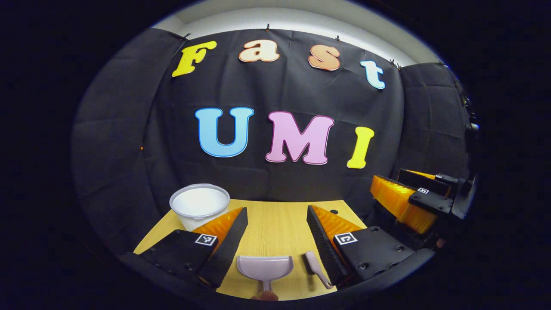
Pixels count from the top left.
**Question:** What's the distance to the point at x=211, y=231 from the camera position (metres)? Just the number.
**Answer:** 0.074

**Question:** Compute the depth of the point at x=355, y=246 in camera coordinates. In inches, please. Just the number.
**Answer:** 1.9

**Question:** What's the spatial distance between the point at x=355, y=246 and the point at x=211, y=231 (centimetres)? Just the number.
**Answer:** 9.1

